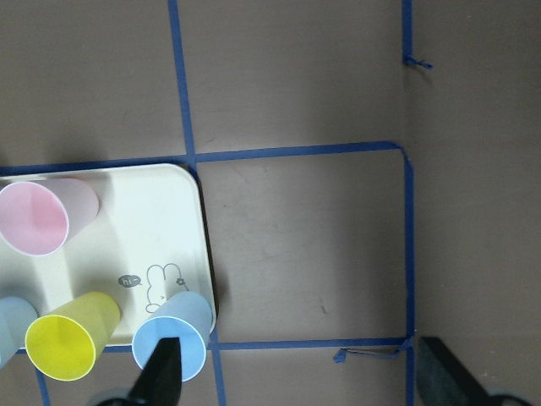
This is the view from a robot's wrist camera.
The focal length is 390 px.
Input: I need the approach-axis distance from the fingertips to the cup at [66, 340]. Roughly is fine.
Output: 0.28 metres
Input: I need to line up with the cup at [66, 340]. How far sideways? Roughly is fine.
Output: 0.26 metres to the left
